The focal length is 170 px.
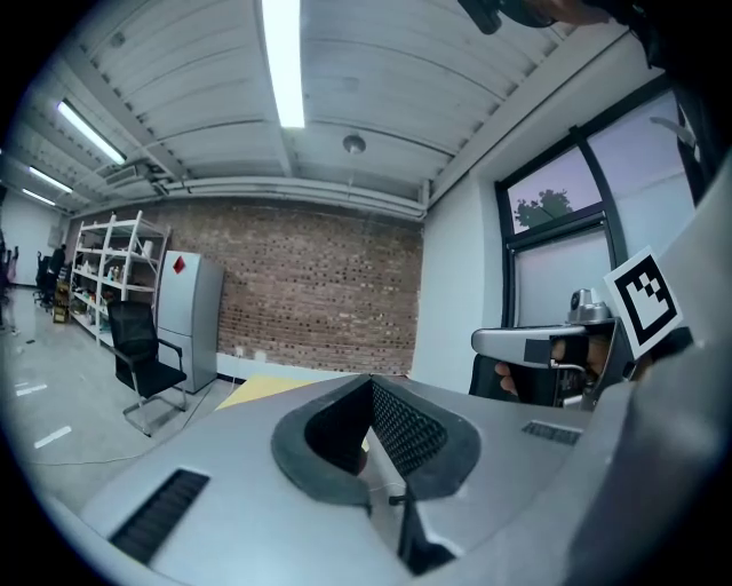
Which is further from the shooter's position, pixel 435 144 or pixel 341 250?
pixel 341 250

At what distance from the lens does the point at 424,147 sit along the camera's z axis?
1401 mm

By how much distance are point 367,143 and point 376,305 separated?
72.20 inches

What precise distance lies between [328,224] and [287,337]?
1.485 metres

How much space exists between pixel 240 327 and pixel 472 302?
2.506 metres

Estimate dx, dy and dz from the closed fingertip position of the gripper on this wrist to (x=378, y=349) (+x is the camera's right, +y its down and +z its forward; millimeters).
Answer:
(108, 694, 2008)

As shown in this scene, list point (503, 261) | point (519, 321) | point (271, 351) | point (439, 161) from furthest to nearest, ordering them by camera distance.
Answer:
point (271, 351) → point (439, 161) → point (503, 261) → point (519, 321)

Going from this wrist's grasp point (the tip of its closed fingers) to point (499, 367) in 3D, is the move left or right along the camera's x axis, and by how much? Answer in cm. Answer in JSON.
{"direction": "right", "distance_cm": 12.2}

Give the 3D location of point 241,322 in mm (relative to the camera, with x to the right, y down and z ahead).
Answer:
(-1547, 382, 1808)

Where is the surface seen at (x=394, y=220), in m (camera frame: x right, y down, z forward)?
(0.349, -0.982, 2.279)

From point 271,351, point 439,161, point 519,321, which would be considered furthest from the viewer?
point 271,351

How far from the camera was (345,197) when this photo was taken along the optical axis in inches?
73.83

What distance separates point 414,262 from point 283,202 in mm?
1950

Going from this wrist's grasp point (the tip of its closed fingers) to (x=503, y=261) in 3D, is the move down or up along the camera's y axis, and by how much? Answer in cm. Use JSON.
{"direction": "up", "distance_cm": 30.5}

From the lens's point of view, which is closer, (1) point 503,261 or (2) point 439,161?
(1) point 503,261

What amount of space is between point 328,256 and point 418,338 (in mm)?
1550

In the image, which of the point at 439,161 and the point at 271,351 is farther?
the point at 271,351

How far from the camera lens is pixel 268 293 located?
1900 millimetres

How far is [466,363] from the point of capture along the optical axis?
4.174 feet

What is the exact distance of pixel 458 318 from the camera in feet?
4.835

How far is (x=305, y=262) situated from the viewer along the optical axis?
2.013 meters

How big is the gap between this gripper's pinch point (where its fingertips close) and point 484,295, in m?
1.402

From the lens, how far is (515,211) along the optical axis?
1226mm

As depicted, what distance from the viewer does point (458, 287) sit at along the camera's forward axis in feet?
4.989

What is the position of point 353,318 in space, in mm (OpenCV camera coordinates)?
(-183, 343, 2088)

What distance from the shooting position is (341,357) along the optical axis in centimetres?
202.3

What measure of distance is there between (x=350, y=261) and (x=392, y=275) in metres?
0.574
